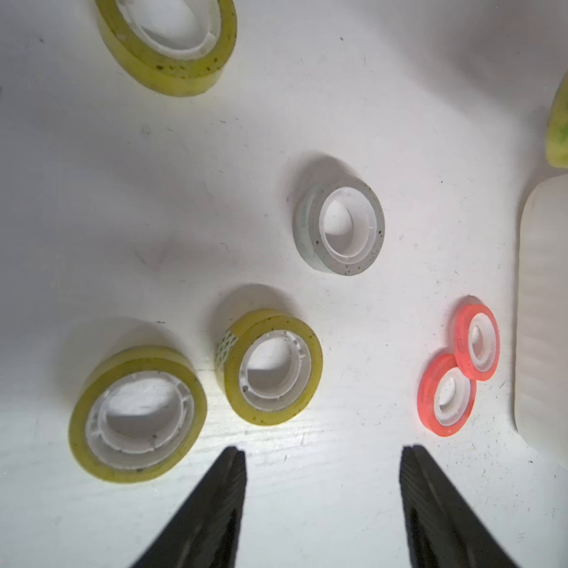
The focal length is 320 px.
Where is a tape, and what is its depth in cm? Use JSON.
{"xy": [139, 411], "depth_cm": 13.4}
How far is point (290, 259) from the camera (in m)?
0.164
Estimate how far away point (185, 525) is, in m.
0.065
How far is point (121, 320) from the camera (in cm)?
12.8
